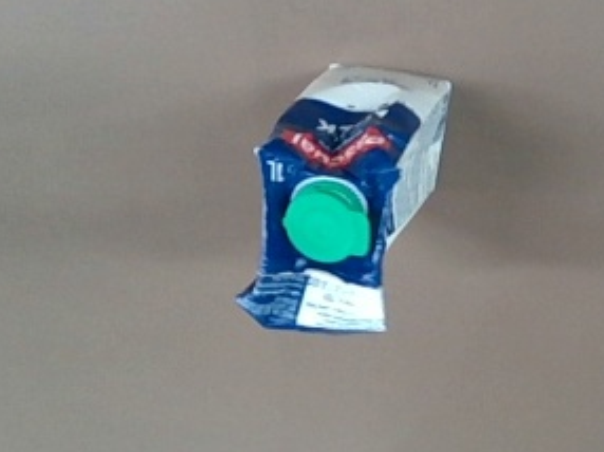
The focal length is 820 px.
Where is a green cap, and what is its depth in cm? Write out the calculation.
Location: (328, 210)
Edges: (284, 220), (368, 220)
Apparent span = 368 - 284 = 84 px
Physical span ≈ 3.4 cm
Depth = focal length × physical span / apparent span = 820 × 3.4 / 84 = 33.2 cm
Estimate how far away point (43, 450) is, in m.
0.630
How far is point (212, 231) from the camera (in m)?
0.549
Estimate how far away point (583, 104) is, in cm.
48.9
